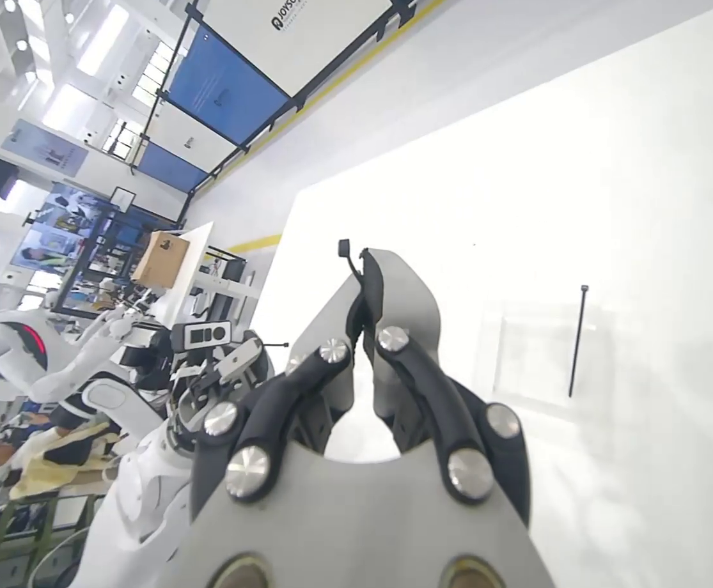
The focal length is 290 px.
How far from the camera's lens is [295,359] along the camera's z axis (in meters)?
0.089

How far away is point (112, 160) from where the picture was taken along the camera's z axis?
4297mm

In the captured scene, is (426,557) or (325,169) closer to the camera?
(426,557)

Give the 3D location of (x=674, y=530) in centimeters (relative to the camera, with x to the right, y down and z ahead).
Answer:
(21.4, 15.8, 18.2)

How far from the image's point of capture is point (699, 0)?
73.0cm

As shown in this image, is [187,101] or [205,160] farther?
[205,160]

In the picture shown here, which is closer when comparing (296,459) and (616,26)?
(296,459)

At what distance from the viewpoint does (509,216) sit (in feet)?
1.072

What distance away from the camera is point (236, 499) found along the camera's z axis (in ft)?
0.192

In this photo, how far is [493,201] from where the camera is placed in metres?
0.347

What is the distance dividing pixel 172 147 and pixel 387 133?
3.737 meters

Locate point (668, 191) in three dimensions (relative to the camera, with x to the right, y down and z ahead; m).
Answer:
(0.281, -0.092, 0.221)

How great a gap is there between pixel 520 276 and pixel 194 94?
3980mm

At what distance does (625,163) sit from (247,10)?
3.006 metres

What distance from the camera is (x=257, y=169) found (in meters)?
3.354

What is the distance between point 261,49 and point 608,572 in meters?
3.364

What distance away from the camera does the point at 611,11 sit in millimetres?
920

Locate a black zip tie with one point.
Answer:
(346, 254)
